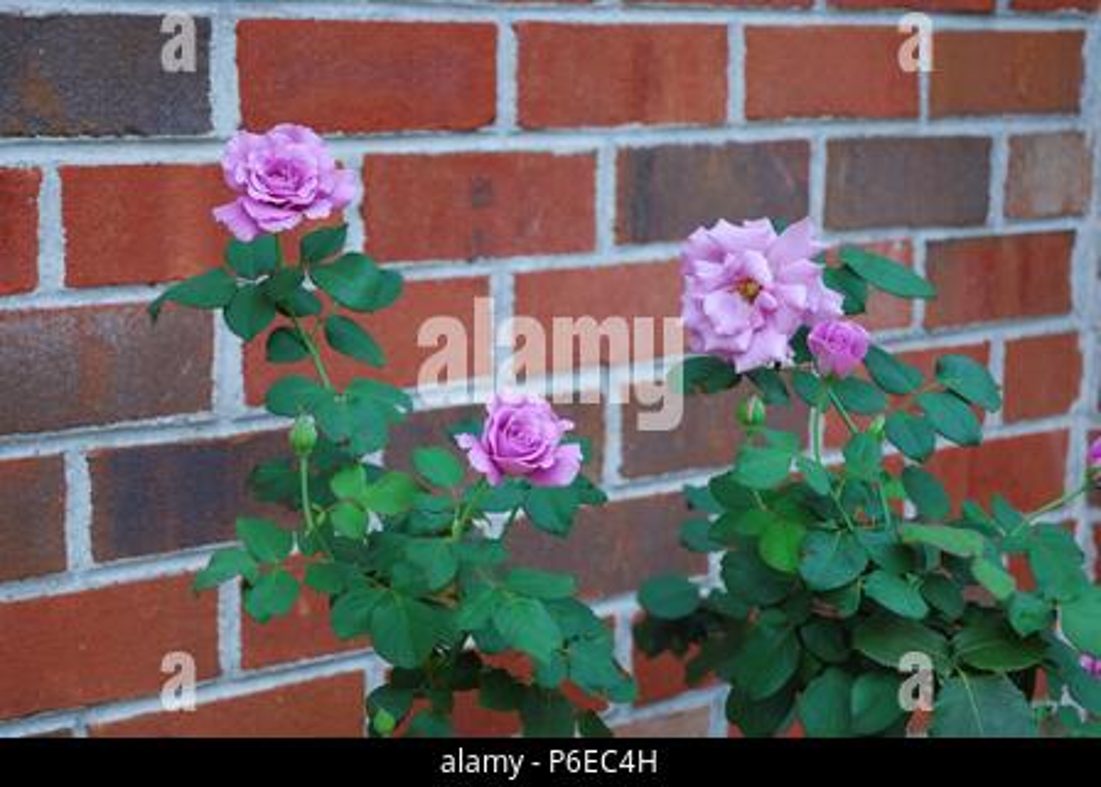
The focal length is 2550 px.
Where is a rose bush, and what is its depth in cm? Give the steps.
Pixel: (382, 510)
Edge pixels: (224, 161), (534, 731)
Size in the image = √((534 - 224)² + (731 - 161)²) = 649 px
True size ≈ 34.3 cm
Distance from the camera = focal length · true size / size in the image = 2550 · 34.3 / 649 = 134.8 cm
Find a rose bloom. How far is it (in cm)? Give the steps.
Pixel: (753, 291)
Edge pixels: (684, 318), (819, 266)
Size in the image = √((819 - 684)² + (318 - 266)²) = 145 px
True size ≈ 7.7 cm
Distance from the camera = focal length · true size / size in the image = 2550 · 7.7 / 145 = 135.4 cm
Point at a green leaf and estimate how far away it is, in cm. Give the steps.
Pixel: (981, 709)
Edge pixels: (937, 707), (1030, 711)
Size in the image = √((1030 - 937)² + (711 - 707)²) = 93 px
True size ≈ 4.9 cm
Distance from the camera = focal length · true size / size in the image = 2550 · 4.9 / 93 = 134.4 cm
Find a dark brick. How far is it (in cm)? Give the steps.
Pixel: (613, 544)
Edge pixels: (512, 554), (701, 557)
Size in the image = √((701 - 512)² + (557 - 554)²) = 189 px
True size ≈ 12.4 cm
Distance from the camera = focal length · true size / size in the image = 2550 · 12.4 / 189 = 167.3 cm
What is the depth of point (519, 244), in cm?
158.3
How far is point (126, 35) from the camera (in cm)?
142.2
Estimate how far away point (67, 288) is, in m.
1.432
